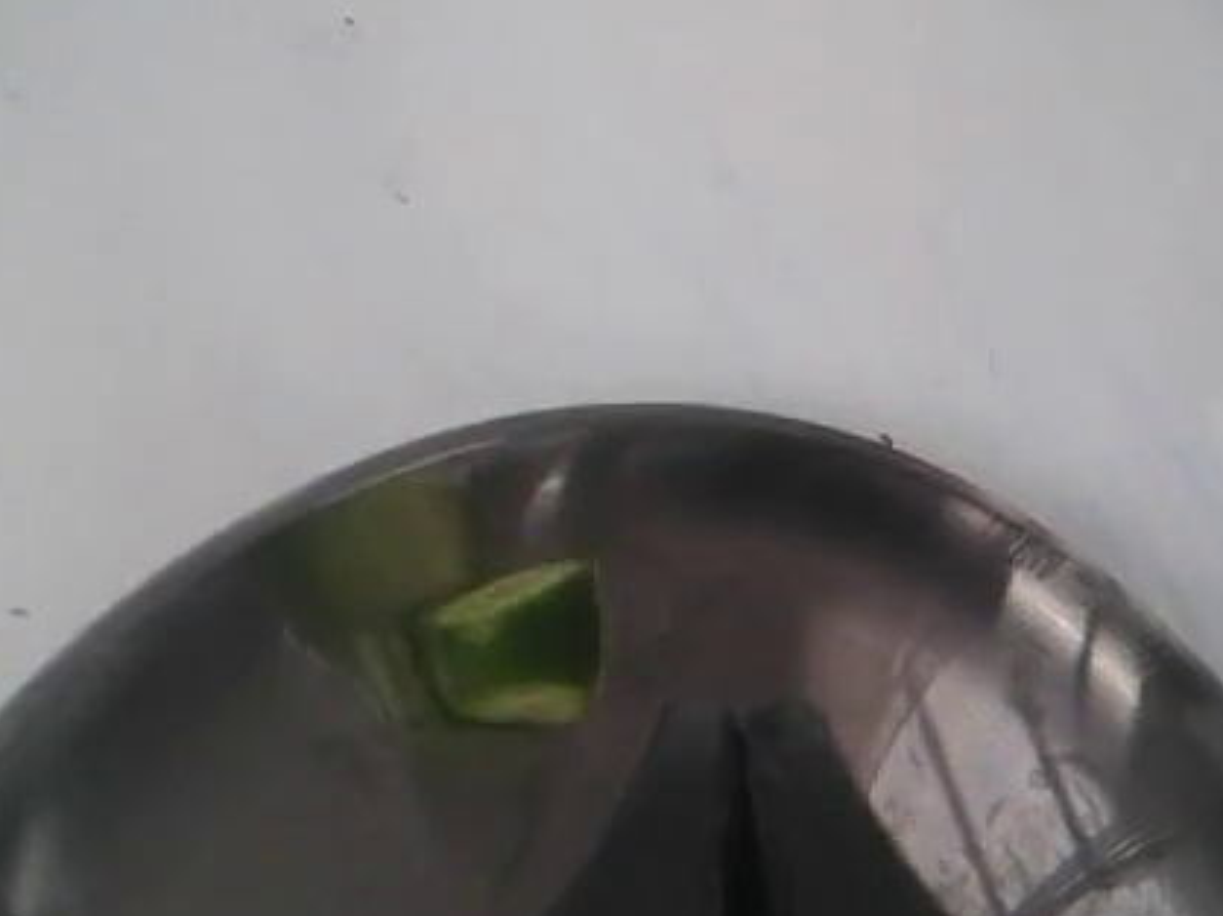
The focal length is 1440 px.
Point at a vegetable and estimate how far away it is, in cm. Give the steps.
Position in the image: (516, 642)
Edges: (428, 676), (598, 633)
Size in pixels = √((598 - 428)² + (676 - 633)²) = 175 px
True size ≈ 2.9 cm
Depth = focal length × true size / size in pixels = 1440 × 2.9 / 175 = 23.9 cm
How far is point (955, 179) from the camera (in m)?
0.334
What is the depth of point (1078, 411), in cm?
31.8
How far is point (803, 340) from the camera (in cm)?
28.6
